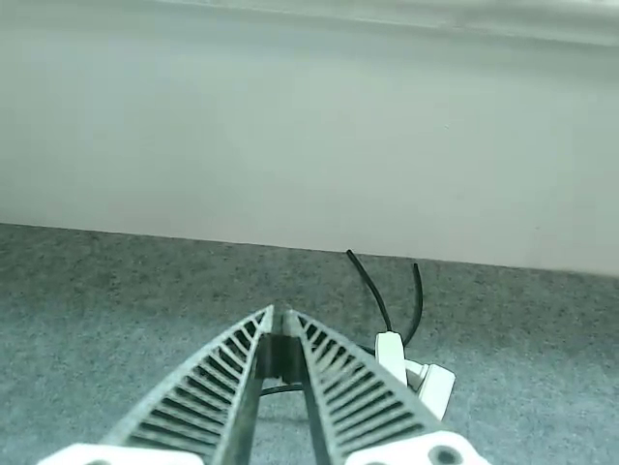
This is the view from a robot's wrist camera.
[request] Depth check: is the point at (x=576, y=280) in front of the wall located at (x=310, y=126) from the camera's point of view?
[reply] No.
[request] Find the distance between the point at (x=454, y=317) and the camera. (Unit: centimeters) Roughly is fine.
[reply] 41 centimeters, roughly.
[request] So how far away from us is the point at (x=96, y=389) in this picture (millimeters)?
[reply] About 341 millimeters.
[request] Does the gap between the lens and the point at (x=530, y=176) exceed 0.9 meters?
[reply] No.
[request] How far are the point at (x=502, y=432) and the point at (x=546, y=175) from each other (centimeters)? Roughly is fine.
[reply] The distance is about 22 centimeters.
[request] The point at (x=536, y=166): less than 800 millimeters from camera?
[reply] Yes.
